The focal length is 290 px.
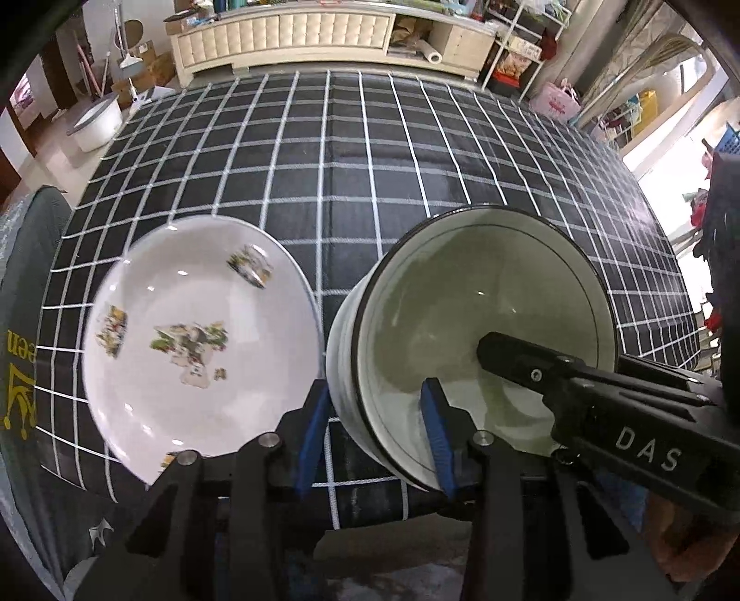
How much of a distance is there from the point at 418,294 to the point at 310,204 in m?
0.160

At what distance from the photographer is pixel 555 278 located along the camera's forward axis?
10.0cm

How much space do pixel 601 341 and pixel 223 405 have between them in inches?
8.00

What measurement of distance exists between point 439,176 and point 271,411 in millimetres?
260

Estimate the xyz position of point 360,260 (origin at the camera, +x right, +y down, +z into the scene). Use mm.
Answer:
(-10, -39, 217)

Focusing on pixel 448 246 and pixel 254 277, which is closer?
pixel 448 246

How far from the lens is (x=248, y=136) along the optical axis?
0.817 feet

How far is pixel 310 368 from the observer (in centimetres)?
14.5

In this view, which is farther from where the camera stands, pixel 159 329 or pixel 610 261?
pixel 610 261

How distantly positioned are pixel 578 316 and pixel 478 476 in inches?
3.27

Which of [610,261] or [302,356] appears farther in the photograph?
[610,261]

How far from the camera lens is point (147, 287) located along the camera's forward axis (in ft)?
0.497

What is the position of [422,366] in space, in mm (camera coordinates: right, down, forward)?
(21, 24, 119)

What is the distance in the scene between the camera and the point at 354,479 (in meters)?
0.163

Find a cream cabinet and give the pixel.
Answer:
(301, 33)

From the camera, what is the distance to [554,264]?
0.320ft

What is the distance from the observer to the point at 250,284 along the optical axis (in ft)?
0.557

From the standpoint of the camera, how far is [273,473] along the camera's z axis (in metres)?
0.063
